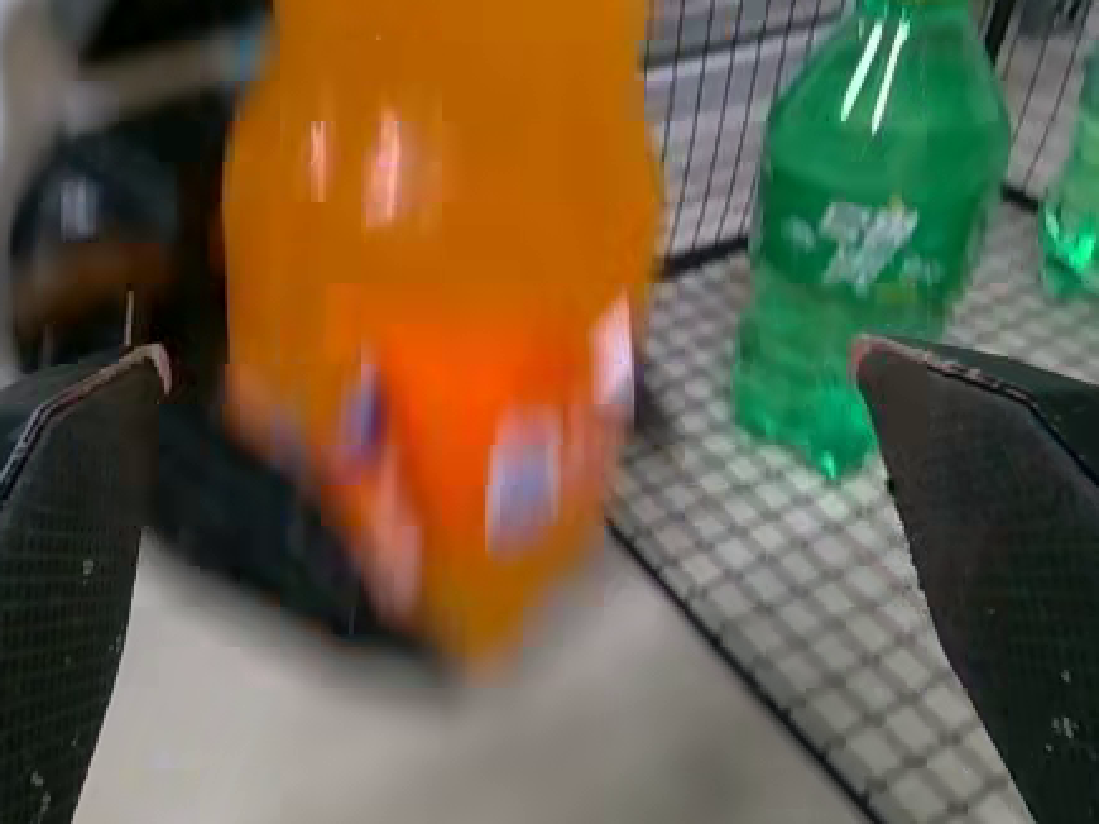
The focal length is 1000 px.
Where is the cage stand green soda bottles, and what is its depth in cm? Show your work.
Location: (872, 198)
Opposite edges: (763, 146), (987, 218)
Apparent size = sqrt((987 - 763)**2 + (218 - 146)**2) = 235 px
Real size ~ 6.0 cm
Distance from the camera = focal length * real size / apparent size = 1000 * 6.0 / 235 = 25.5 cm
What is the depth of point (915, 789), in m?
0.220
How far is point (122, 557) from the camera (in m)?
0.087
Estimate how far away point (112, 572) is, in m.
0.084
